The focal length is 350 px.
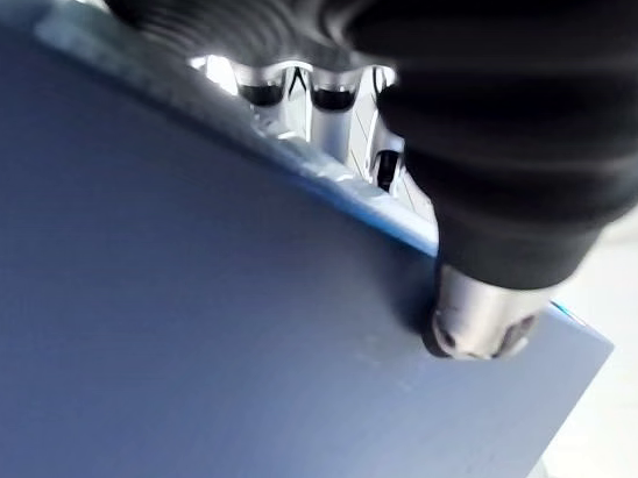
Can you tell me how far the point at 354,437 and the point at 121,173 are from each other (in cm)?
10.9

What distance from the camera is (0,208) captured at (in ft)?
0.21

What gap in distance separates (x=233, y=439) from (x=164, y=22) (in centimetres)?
10.3

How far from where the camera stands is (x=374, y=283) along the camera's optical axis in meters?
0.10

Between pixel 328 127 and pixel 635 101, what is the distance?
0.426 feet

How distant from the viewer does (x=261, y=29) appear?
0.08 metres

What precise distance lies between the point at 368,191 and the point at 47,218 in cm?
6.9

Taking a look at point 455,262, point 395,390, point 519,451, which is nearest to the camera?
point 455,262

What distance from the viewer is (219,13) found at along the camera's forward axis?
0.07m

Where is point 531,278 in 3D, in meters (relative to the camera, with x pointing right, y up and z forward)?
(0.051, -0.009, 0.084)

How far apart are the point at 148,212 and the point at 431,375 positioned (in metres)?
0.11

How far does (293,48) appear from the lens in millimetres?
86

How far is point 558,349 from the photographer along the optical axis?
16.0 centimetres

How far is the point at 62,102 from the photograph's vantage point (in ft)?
0.17

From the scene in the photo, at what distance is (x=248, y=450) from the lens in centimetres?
9.8

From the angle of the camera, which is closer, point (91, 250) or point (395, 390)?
point (91, 250)

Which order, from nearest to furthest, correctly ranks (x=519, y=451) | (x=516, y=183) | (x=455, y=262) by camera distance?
1. (x=516, y=183)
2. (x=455, y=262)
3. (x=519, y=451)

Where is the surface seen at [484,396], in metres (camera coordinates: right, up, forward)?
(0.070, -0.067, 0.148)

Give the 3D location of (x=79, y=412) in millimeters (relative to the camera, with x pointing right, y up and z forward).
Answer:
(-59, -43, 87)

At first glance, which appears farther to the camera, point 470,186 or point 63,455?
point 63,455

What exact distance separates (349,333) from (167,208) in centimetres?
6.3

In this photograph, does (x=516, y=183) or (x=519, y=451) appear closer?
(x=516, y=183)

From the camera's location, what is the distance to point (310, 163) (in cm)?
7.6
